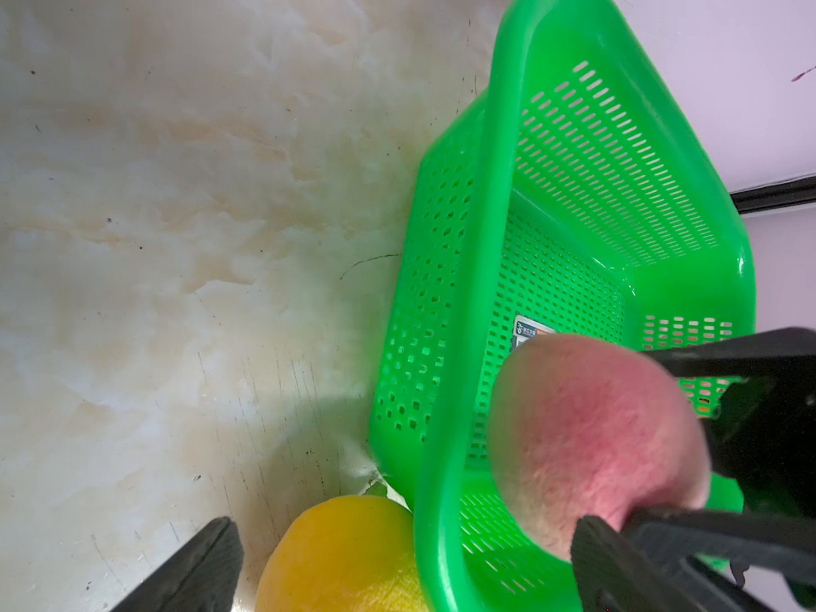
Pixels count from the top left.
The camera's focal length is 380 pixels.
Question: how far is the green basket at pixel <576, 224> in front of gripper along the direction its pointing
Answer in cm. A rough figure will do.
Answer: 25 centimeters along the approach axis.

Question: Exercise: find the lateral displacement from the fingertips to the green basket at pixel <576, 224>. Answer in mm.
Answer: Around 145 millimeters right.

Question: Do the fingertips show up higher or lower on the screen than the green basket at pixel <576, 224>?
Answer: In the photo, the fingertips appear lower than the green basket at pixel <576, 224>.

